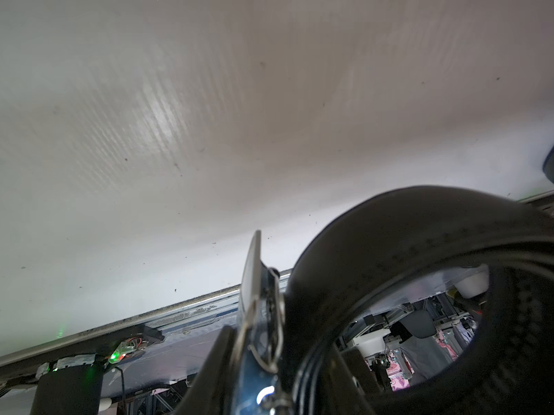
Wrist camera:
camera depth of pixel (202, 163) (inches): 5
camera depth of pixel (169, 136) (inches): 4
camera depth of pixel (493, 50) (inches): 5
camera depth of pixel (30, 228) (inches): 5
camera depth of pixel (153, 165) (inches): 5
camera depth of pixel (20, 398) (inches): 11
